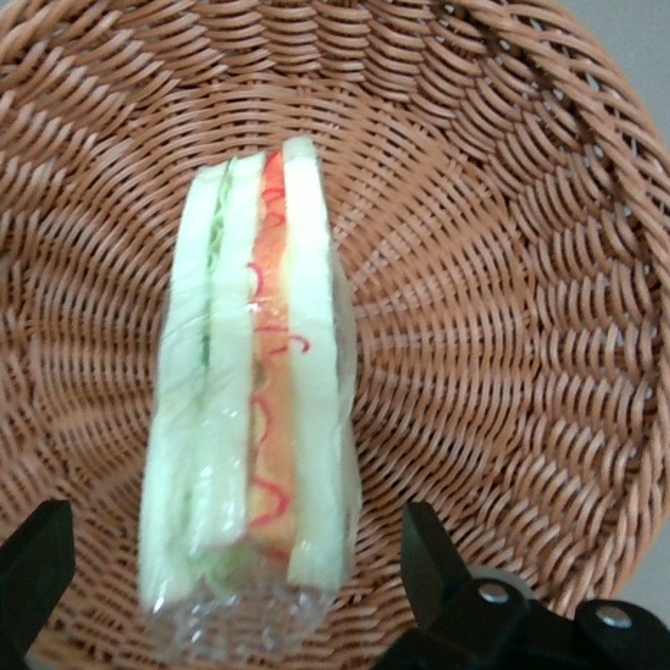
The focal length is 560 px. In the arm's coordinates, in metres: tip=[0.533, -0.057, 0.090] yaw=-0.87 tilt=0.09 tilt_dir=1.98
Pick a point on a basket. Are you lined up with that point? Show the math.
Basket: pixel (517, 238)
Spot straight below the gripper: (242, 510)
Gap right in the picture ~ 0.100 m
Gap up in the picture ~ 0.079 m
Picture right, in the arm's axes = (cos(yaw), sin(yaw)) = (cos(-0.87), sin(-0.87)) = (0.645, -0.764)
Picture up, in the arm's axes = (-sin(yaw), cos(yaw)) = (0.764, 0.645)
Move = gap right * picture right + gap up * picture up = 0.100 * (0.645, -0.764) + 0.079 * (0.764, 0.645) = (0.125, -0.025) m
Target = tip + move = (0.533, -0.057) + (0.125, -0.025) = (0.658, -0.082) m
Length of the move = sqrt(0.125**2 + (-0.025)**2) = 0.127 m
Lined up (within 0.02 m)? 0.127 >= 0.02, so no
